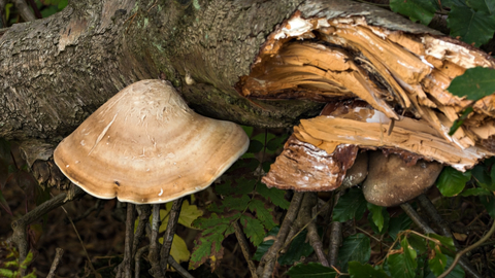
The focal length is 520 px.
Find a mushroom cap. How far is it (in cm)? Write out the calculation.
Pixel: (149, 146)
Edge pixels: (54, 154), (248, 140)
Apparent size = sqrt((248 - 54)^2 + (154 - 140)^2) = 195 px
Physical size: about 16.5 cm
Distance from the camera = focal length * physical size / apparent size = 520 * 16.5 / 195 = 44.0 cm
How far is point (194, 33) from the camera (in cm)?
43.4
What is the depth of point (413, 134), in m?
0.391
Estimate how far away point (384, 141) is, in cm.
39.9
